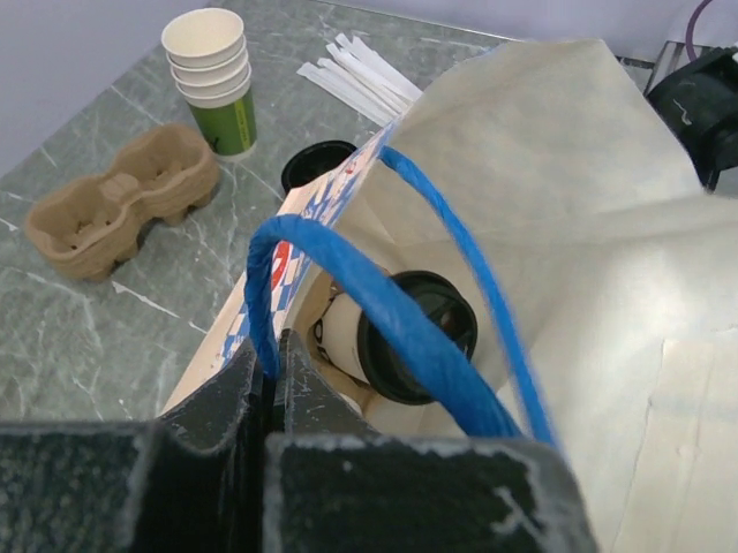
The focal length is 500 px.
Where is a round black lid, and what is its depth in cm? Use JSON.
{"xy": [323, 156], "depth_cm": 56.1}
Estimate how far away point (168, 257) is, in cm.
57.1
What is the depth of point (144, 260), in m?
0.573
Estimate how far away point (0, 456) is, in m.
0.033
